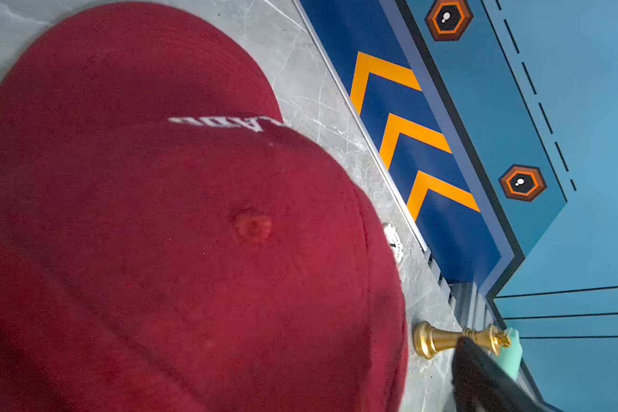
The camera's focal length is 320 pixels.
[request] What is the full left/right, up/down, forward/back move of the jaws toward the red COLORADO cap? Reply in plain English.
[reply] The red COLORADO cap is 1.2 inches to the left, 0.9 inches up and 0.6 inches back.
